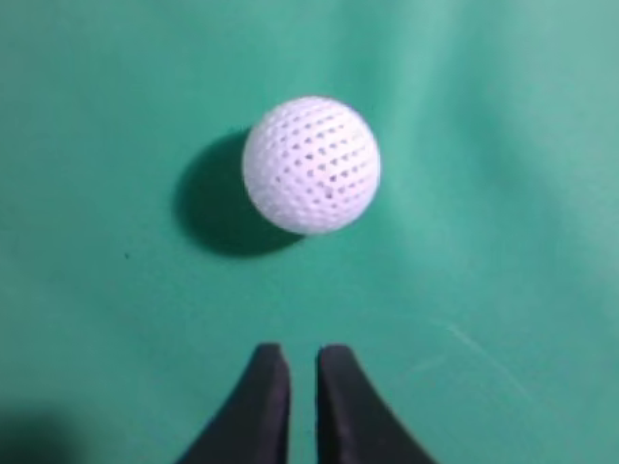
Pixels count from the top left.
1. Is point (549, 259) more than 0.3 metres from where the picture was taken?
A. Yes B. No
B. No
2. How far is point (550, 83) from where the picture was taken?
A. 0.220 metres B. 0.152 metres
A. 0.220 metres
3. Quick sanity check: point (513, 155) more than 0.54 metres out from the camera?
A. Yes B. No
B. No
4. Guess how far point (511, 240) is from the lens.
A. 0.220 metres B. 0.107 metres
A. 0.220 metres
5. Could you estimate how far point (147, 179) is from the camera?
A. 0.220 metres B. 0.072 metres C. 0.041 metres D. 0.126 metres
A. 0.220 metres
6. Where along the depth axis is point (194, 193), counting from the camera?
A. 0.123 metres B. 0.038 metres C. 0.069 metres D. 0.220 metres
D. 0.220 metres
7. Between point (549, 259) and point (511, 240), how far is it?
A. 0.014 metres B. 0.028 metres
A. 0.014 metres
